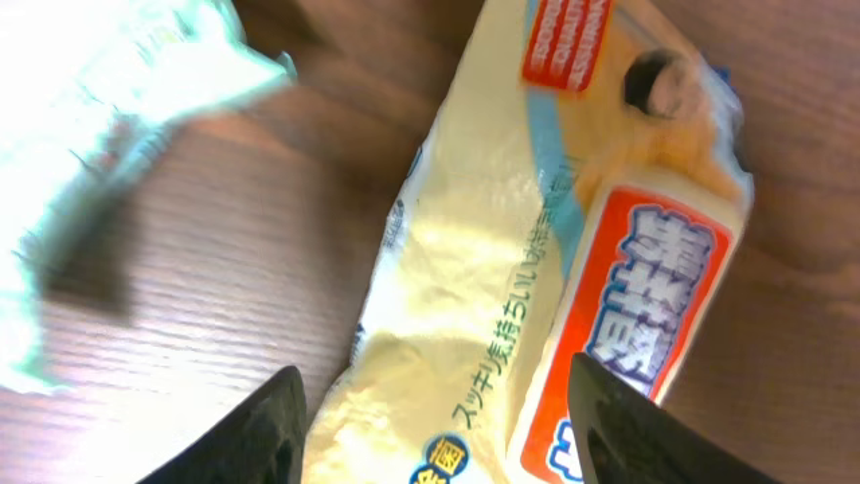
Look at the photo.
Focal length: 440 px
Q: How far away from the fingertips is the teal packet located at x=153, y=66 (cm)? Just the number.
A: 9.3
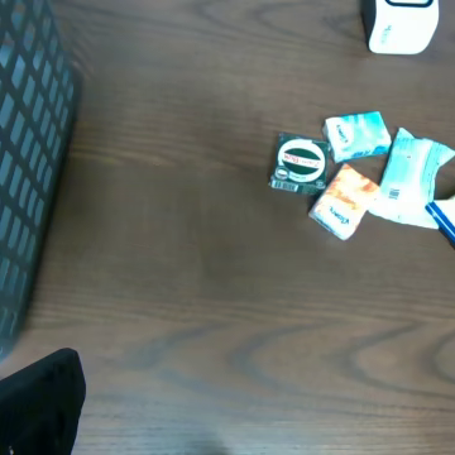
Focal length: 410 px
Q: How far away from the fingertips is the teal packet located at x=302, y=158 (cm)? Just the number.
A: 40.4
